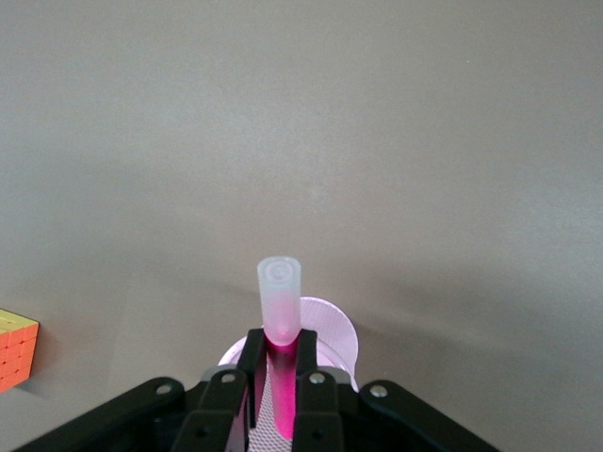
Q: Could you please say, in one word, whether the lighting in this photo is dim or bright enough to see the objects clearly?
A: Bright
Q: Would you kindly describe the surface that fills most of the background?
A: It is a plain, smooth, greyish surface with soft shadows and a slight sheen.
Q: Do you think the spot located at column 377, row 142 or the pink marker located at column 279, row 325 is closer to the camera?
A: The pink marker
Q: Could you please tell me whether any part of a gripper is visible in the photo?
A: Yes, black gripper parts are visible along the bottom of the photo.
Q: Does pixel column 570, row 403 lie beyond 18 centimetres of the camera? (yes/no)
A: Yes
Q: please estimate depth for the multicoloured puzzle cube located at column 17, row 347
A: 33.3 centimetres
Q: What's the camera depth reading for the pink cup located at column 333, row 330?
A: 27.1 centimetres
